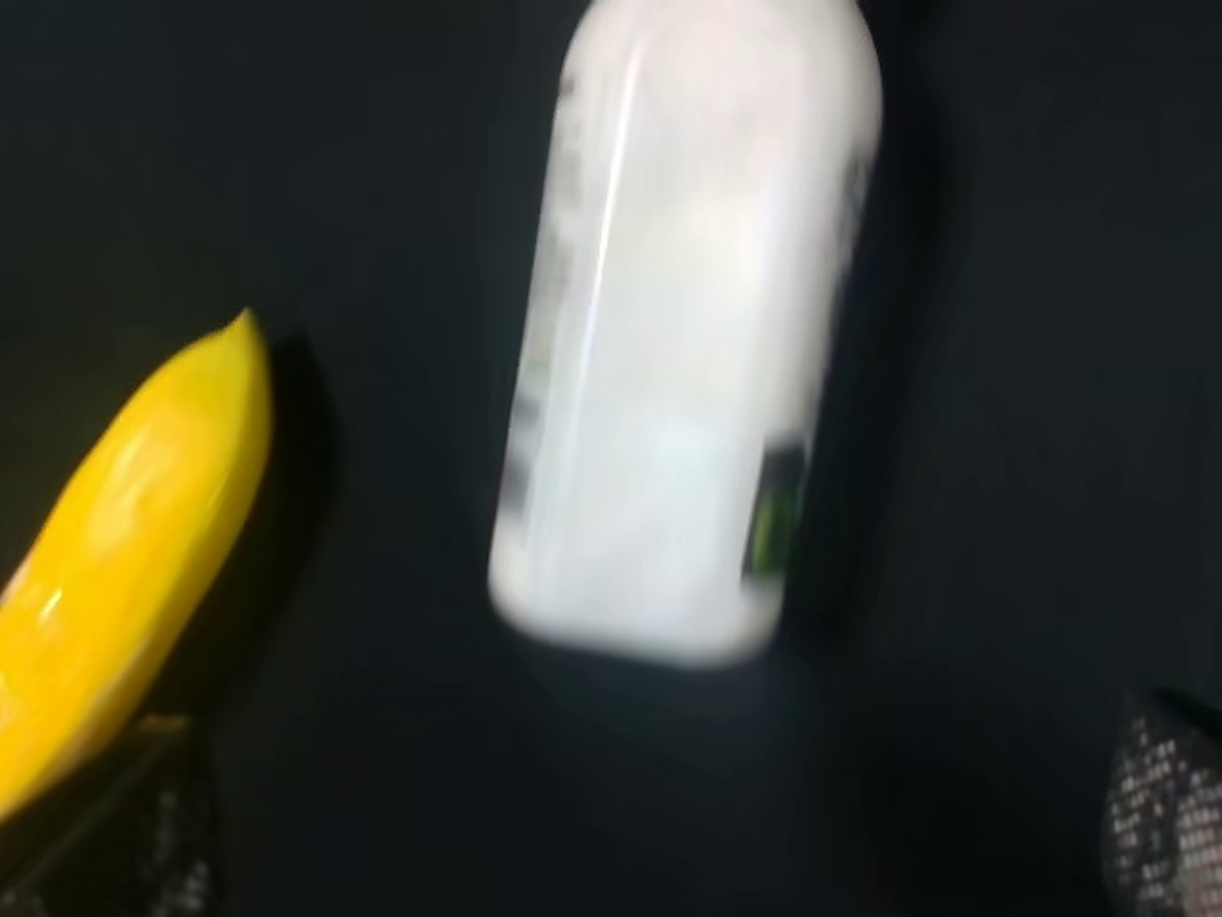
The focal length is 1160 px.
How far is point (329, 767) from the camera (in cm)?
25.5
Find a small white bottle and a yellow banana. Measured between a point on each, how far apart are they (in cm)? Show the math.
Small white bottle: pixel (718, 123), depth: about 19.5 cm
Yellow banana: pixel (146, 520), depth: about 22.2 cm
Offset in the image plane: about 12.6 cm
Depth offset = 22.2 - 19.5 = 2.7 cm
Straight-line distance = sqrt(offset in the image plane^2 + depth offset^2) = sqrt(12.6^2 + 2.7^2) = 12.9 cm
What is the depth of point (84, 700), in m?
0.221
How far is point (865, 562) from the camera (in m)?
0.244
